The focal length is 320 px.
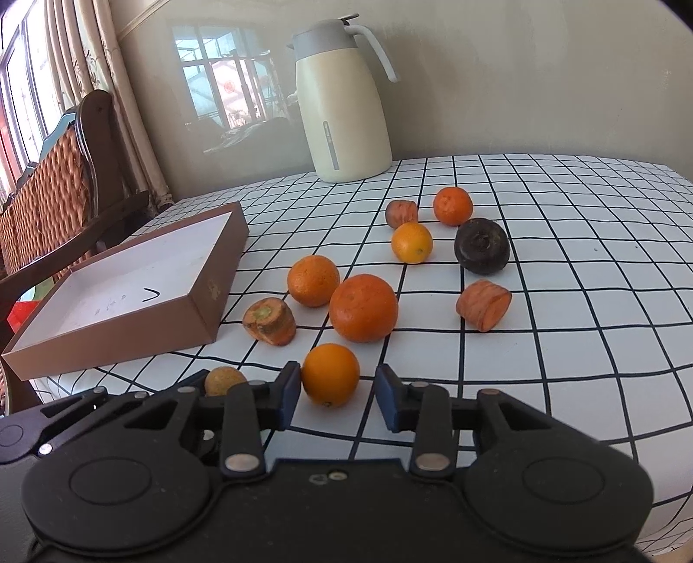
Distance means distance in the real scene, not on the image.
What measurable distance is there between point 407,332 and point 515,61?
53.4 cm

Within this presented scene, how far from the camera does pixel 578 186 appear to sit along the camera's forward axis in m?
0.321

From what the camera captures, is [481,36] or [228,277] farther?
[481,36]

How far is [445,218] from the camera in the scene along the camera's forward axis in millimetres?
292

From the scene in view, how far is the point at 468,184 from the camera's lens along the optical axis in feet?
1.262

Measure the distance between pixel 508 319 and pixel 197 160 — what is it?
2.560 ft

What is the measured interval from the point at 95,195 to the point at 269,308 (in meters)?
0.733

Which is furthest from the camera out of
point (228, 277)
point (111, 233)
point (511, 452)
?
point (111, 233)

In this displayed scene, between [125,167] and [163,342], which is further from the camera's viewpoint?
[125,167]

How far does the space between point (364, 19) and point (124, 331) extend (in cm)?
60.4

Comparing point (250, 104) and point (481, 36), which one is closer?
point (481, 36)

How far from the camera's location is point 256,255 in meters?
0.349

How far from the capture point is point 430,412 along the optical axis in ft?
0.257

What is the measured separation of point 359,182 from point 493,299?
0.365 meters

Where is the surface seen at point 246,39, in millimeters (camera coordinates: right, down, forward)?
(-191, -526, 493)

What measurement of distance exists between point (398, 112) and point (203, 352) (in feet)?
1.708

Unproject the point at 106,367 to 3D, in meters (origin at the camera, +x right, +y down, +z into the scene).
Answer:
(-0.219, 0.069, 0.241)

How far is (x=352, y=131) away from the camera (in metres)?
0.441

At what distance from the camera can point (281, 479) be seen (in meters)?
0.052

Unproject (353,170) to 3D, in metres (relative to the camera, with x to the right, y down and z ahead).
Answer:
(0.022, -0.191, 0.475)

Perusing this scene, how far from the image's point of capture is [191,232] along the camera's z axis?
394mm

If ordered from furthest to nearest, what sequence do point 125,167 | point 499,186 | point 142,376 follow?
point 125,167
point 499,186
point 142,376

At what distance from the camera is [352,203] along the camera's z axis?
0.413 metres
